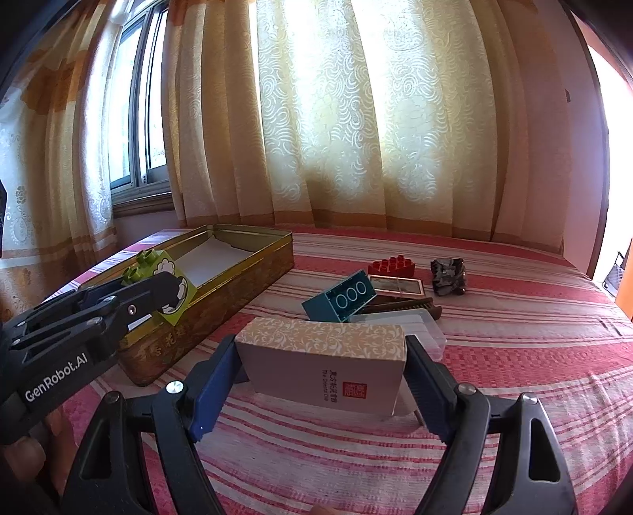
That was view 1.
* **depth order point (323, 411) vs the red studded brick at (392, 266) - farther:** The red studded brick at (392, 266)
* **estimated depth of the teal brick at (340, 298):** 221mm
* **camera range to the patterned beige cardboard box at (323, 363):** 96mm
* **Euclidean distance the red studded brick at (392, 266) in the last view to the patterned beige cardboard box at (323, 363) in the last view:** 245mm
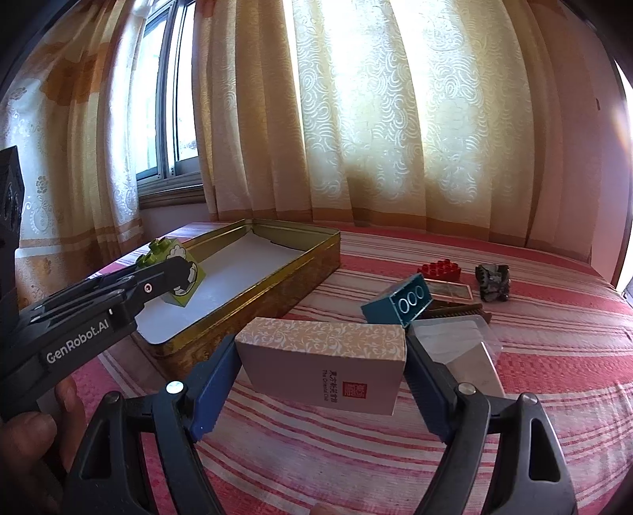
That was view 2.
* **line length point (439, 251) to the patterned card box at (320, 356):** 385mm
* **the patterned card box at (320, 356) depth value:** 96mm
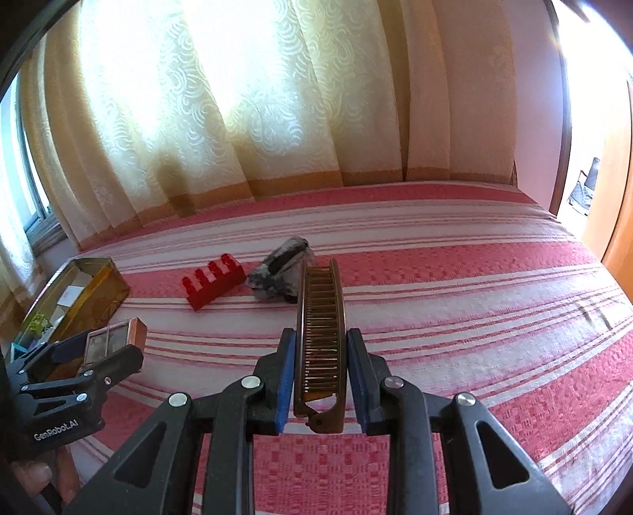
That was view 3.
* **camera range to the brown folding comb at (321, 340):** 112mm
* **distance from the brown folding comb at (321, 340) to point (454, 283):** 147mm
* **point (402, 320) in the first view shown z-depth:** 208mm
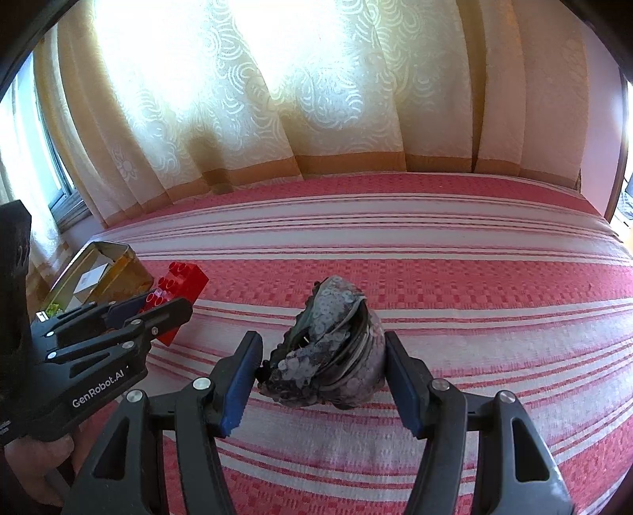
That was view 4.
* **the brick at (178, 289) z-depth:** 155mm
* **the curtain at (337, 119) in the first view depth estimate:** 425mm
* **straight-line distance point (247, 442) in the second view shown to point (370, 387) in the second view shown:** 97mm
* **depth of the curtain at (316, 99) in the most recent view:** 252mm
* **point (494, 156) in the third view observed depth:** 324mm
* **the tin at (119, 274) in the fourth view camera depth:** 188mm
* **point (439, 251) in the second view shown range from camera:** 404mm
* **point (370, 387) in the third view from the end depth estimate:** 96mm
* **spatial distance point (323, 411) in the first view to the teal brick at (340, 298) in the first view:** 103mm
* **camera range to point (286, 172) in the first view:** 488mm
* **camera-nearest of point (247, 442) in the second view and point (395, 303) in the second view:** Point (247, 442) in the second view
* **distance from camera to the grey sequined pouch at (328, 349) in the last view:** 96mm
